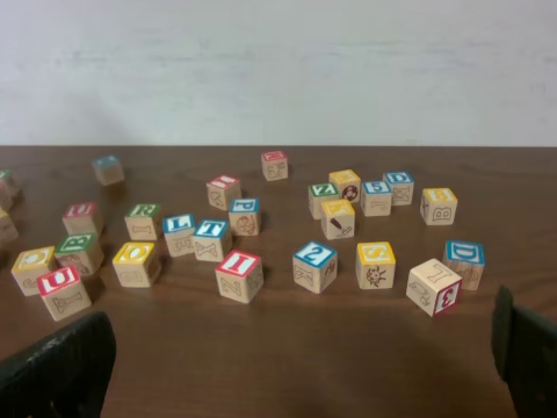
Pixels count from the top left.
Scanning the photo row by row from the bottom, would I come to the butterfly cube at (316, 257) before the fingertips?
no
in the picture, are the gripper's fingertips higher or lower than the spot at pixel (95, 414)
higher
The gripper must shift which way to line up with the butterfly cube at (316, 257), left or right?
right
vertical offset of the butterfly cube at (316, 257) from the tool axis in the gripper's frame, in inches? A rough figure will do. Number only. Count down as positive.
4
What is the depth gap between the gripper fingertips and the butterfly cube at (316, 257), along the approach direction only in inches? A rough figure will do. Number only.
8
